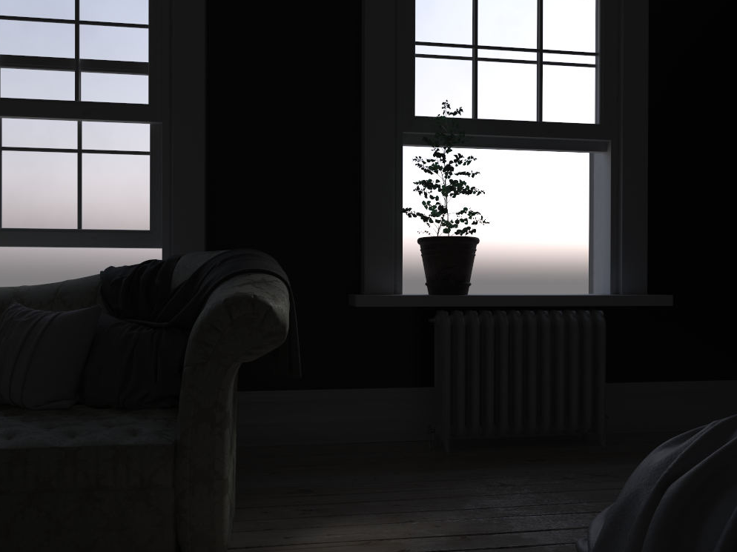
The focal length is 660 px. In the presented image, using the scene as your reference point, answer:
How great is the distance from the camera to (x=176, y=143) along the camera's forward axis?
3758mm

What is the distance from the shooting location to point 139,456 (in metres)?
2.25

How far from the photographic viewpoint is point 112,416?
8.35ft

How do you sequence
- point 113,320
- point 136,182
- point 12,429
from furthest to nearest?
1. point 136,182
2. point 113,320
3. point 12,429

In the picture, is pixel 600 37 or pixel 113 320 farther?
pixel 600 37

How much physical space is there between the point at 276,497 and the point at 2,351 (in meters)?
1.34

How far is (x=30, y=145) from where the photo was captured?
3732mm

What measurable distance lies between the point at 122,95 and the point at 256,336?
2.18 metres

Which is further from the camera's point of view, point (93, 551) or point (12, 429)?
point (12, 429)

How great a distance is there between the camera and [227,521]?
2340 mm

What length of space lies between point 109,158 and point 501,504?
2839 mm

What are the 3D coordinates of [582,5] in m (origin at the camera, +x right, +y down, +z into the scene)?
(1.37, -1.73, 4.24)

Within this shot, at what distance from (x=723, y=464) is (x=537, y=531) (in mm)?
1176

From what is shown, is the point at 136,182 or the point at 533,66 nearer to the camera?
the point at 136,182

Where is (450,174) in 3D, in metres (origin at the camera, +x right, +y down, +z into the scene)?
(0.48, -0.59, 3.85)

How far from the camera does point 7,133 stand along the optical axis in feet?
12.2

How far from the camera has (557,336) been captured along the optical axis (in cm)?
389

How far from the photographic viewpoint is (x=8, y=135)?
3.72m

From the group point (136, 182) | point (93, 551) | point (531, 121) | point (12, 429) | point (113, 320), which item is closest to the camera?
point (93, 551)

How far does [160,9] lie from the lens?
378 centimetres

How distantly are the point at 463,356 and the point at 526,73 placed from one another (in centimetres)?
184

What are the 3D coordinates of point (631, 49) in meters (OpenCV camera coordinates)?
(1.68, -1.45, 4.23)

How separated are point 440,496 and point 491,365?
100cm
